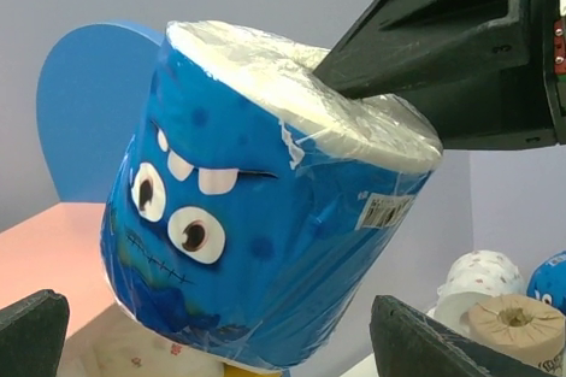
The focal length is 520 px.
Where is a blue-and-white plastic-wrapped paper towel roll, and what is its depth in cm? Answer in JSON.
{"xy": [276, 171], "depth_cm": 15.8}
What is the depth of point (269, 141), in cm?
15.4
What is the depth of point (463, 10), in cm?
17.3
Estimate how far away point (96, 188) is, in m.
0.428
